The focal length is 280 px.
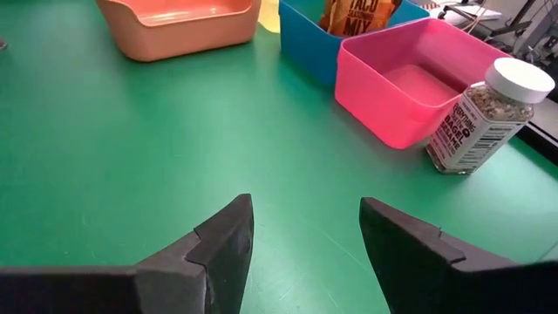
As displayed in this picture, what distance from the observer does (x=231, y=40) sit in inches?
15.17

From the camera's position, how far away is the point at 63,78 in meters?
0.316

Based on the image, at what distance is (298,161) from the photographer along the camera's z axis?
27.8 cm

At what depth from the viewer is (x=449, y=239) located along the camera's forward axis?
0.230 feet

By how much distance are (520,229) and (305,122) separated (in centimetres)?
22.5

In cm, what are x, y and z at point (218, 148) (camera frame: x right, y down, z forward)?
(-6.3, -0.9, 27.6)

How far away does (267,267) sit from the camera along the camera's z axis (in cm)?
20.7

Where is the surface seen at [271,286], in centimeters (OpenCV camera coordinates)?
(-0.9, 9.0, 19.9)

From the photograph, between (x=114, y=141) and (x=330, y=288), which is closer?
(x=330, y=288)

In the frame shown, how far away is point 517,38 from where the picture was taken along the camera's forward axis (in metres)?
2.566

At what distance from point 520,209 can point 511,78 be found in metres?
0.137

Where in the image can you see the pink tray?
(410,87)

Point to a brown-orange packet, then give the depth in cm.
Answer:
(357,14), 36.1 cm

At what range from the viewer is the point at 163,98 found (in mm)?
314

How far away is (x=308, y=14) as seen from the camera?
1.355 ft

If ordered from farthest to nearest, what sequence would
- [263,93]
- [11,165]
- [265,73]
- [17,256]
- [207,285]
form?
1. [265,73]
2. [263,93]
3. [11,165]
4. [17,256]
5. [207,285]

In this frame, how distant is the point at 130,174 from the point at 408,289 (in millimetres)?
238

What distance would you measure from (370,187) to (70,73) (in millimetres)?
353

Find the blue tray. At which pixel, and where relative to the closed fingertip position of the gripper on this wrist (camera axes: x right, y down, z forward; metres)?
[307, 35], offset (0.018, -0.168, 0.237)

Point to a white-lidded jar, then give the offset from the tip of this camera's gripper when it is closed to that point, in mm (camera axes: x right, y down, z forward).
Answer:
[488, 113], offset (157, -55, 122)
